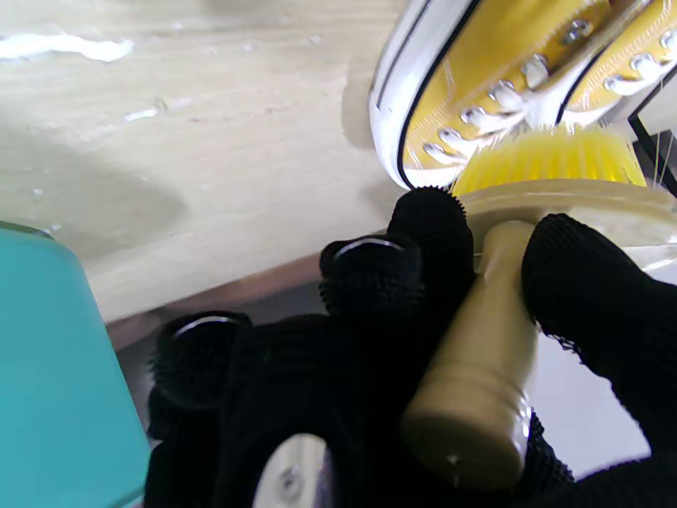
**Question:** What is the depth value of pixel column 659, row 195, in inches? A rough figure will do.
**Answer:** about 4 inches

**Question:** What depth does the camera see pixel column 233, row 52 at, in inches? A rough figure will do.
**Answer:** about 6 inches

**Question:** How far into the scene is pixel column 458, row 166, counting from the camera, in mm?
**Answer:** about 224 millimetres

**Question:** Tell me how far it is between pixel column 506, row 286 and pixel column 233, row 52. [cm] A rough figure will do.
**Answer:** about 14 centimetres

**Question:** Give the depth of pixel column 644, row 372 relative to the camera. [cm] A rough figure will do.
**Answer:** about 6 centimetres

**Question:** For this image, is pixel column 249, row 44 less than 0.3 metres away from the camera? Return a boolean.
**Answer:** true

